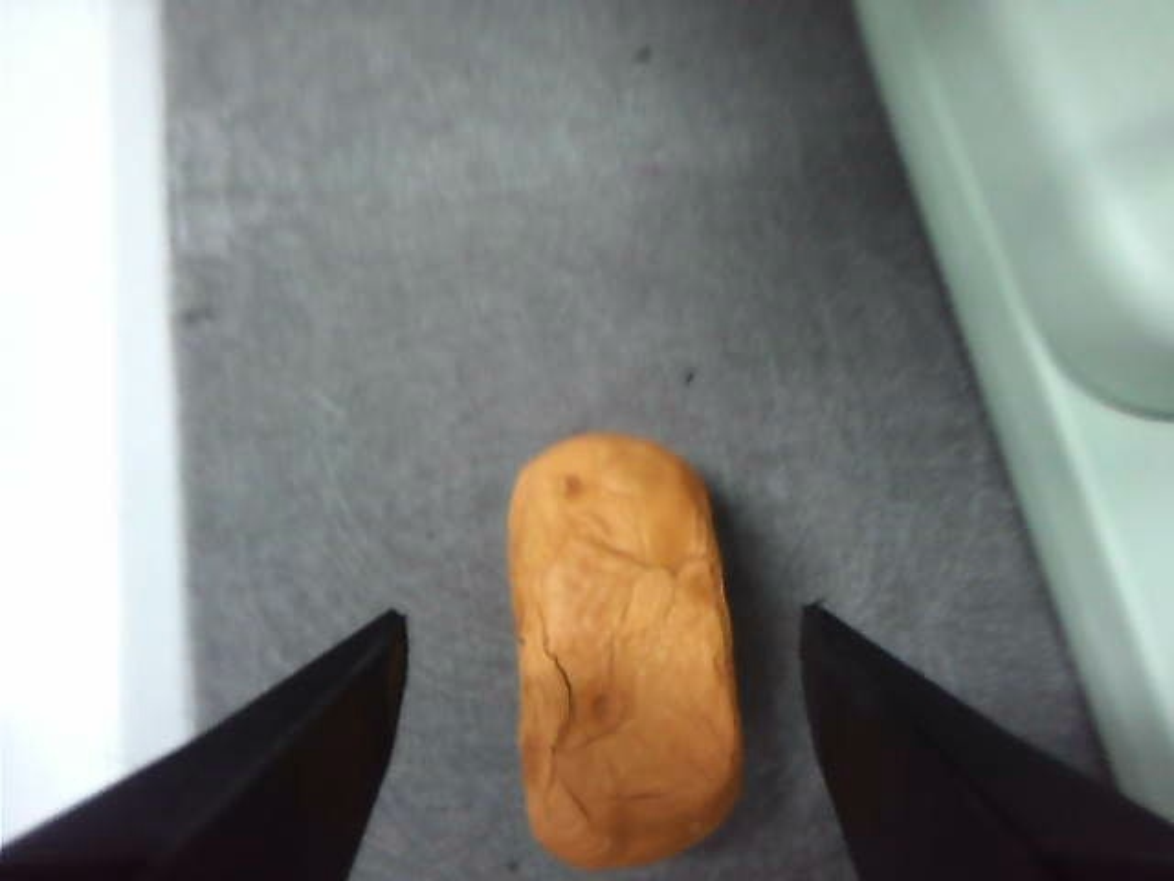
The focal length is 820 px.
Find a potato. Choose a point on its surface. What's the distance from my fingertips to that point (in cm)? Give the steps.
Where the fingertips would meet: at (608, 636), depth ~ 12.3 cm
Potato: at (630, 729), depth ~ 16.1 cm
Ahead = object depth - fingertip depth = 16.1 - 12.3 = 3.8 cm
Right of the fingertips ~ 0.5 cm
Down from the fingertips ~ 2.7 cm
Straight-line distance = sqrt(ahead**2 + right**2 + down**2) = sqrt(3.8**2 + 0.5**2 + 2.7**2) = 4.7 cm
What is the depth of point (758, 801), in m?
0.200
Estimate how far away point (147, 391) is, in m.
0.237
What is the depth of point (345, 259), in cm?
24.7
